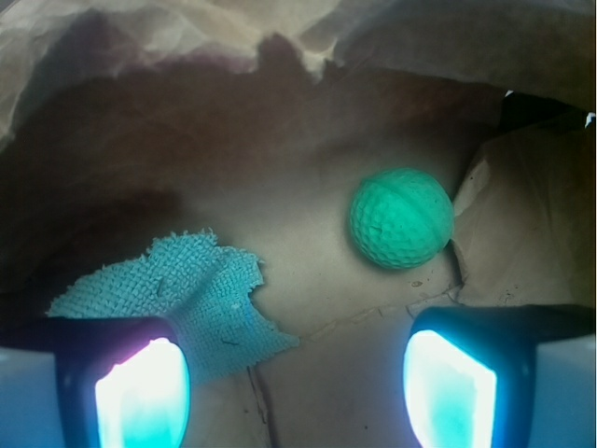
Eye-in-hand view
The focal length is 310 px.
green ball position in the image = (402, 217)
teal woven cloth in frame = Yep
